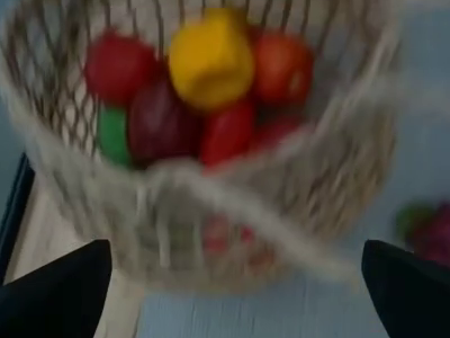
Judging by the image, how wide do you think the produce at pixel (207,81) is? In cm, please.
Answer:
Roughly 7.8 centimeters.
